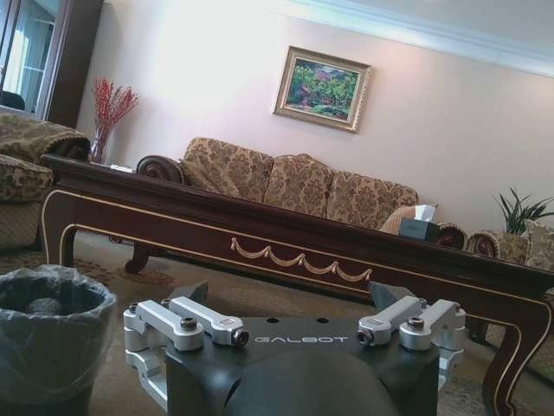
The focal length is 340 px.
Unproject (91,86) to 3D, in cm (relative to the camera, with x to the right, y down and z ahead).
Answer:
(-173.3, -118.5, 320.2)

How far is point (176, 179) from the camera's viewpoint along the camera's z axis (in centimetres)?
225.7

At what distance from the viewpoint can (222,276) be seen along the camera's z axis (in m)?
2.164

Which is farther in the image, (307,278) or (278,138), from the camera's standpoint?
(278,138)

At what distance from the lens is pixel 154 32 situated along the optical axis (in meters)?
3.184

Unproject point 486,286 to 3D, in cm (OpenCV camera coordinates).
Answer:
(68.5, 24.4, 107.9)

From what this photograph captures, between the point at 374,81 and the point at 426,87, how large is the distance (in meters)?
0.499

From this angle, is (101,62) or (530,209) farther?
(101,62)

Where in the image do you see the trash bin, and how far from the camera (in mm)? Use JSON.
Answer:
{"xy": [48, 333], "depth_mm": 537}

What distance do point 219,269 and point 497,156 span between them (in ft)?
9.303

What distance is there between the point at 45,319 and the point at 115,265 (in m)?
1.409

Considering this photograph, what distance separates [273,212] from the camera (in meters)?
1.022

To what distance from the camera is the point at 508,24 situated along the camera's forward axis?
2.959 meters

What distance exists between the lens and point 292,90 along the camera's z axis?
3.200 meters

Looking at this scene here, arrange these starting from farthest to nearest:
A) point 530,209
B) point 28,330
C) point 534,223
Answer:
point 530,209, point 534,223, point 28,330

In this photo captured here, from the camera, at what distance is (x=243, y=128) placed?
10.541 ft

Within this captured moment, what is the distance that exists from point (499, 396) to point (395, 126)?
8.426 feet

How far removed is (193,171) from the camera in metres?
2.404
